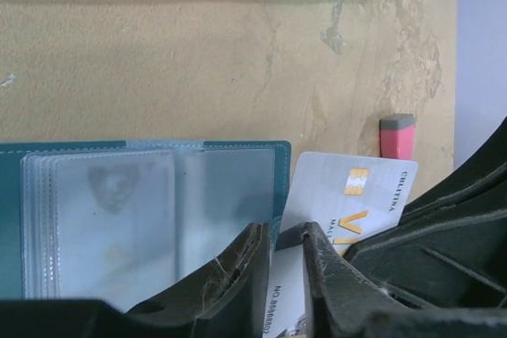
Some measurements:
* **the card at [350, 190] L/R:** right
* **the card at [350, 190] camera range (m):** 0.145
